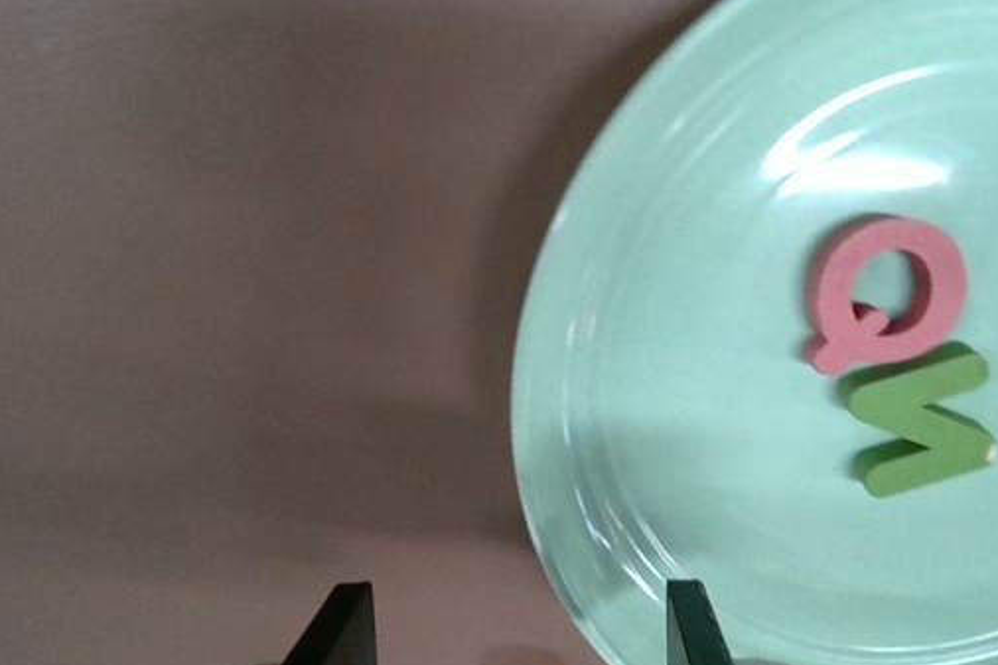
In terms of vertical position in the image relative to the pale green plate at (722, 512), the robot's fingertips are further down.
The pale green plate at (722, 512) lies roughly 5.3 cm from the fingertips.
